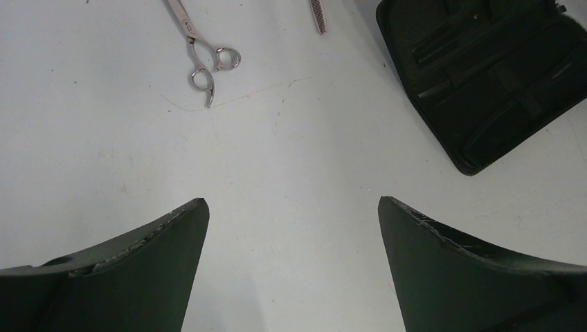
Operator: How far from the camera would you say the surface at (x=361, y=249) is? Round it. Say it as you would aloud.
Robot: thirty-one centimetres
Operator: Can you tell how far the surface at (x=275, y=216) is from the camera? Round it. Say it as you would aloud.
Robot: thirty-one centimetres
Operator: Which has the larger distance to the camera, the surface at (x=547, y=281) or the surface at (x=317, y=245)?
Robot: the surface at (x=317, y=245)
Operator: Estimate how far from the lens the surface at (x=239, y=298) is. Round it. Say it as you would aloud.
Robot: thirty centimetres
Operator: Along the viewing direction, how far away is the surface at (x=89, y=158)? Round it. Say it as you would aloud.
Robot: thirty-one centimetres
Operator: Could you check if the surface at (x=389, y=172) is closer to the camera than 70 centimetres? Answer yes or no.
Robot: yes
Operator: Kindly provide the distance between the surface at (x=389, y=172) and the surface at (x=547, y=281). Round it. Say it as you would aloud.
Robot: twenty-eight centimetres
